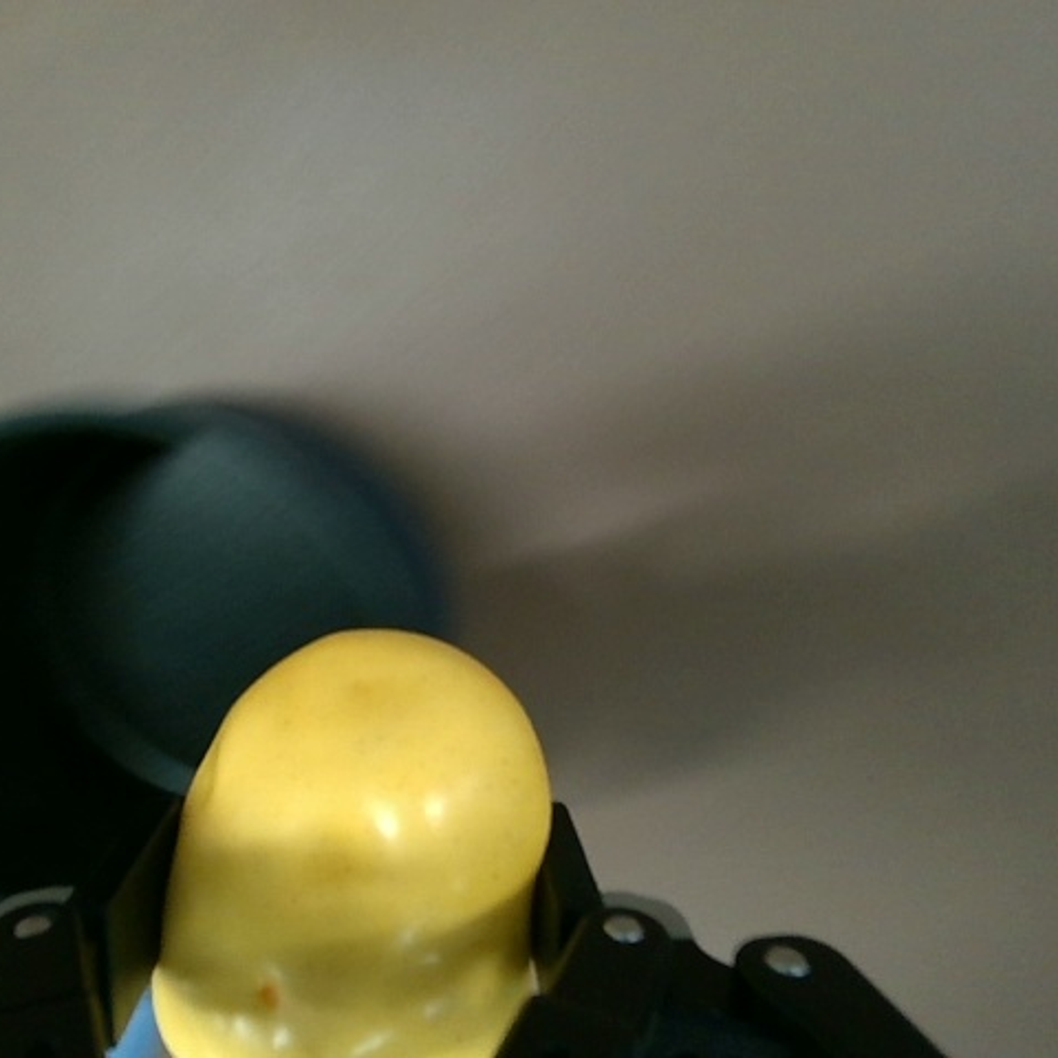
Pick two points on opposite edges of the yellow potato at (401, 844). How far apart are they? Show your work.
Real size ≈ 6.5 cm
Endpoints: (177, 844), (547, 844)
Size in the image = 547 - 177 = 370 px
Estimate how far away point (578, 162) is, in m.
0.255
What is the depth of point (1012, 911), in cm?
28.8
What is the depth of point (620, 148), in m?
0.252
